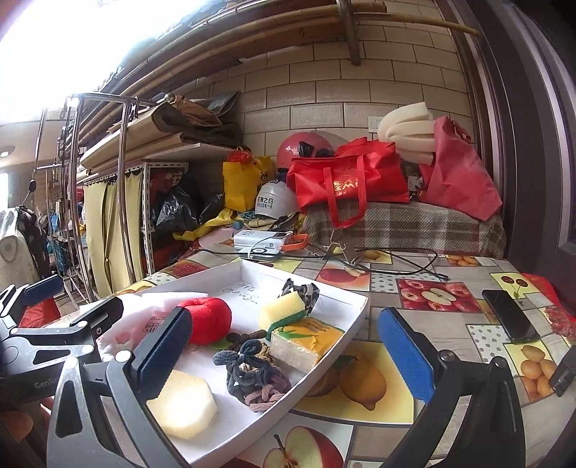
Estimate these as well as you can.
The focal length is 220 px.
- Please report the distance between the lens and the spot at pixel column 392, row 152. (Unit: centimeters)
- 61.2 cm
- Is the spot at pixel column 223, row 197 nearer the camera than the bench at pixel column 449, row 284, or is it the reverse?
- The bench at pixel column 449, row 284
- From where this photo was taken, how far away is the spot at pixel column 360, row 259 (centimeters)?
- 50.1 cm
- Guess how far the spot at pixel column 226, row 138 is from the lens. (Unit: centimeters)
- 98.0 cm
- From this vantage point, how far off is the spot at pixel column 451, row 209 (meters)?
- 0.548 m
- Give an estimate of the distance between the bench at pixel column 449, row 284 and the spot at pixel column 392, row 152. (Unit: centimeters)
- 45.5 cm
